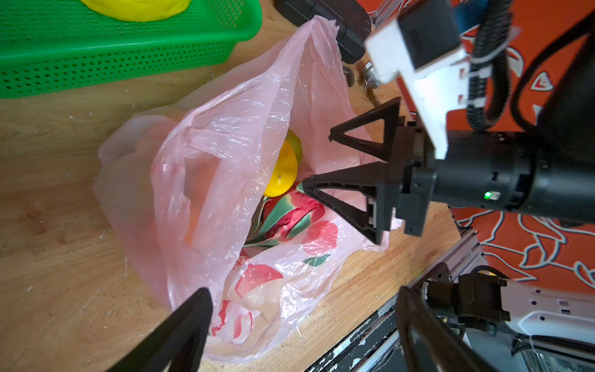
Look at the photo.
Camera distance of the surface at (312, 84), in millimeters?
295 millimeters

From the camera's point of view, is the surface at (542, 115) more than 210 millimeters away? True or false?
False

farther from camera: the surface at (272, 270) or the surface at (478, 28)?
The surface at (272, 270)

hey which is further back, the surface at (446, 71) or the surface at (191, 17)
The surface at (191, 17)

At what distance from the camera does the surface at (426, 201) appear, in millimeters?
143 millimeters

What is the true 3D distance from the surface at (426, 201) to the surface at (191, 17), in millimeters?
458 millimeters

